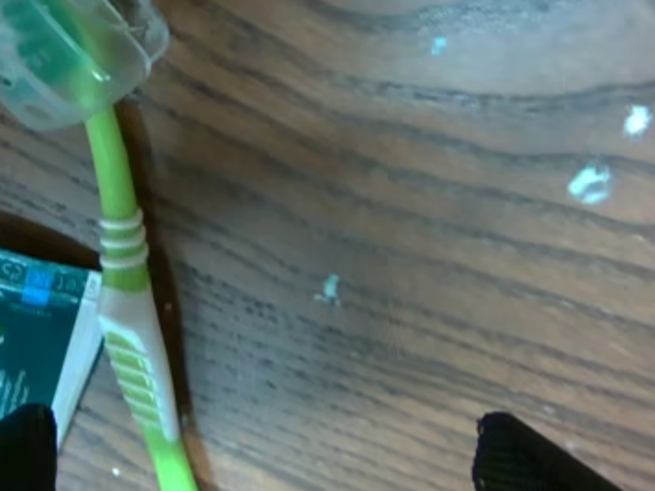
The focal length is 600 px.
1. In the camera image, which side of the teal printed toothpaste tube, left or right, is the one farther from the gripper?
1. left 2. right
1
2. If the teal printed toothpaste tube were knocked straight sideways toward the farther of the photo's left and right edges, which edge would it head for, right or left?
1. right 2. left
1
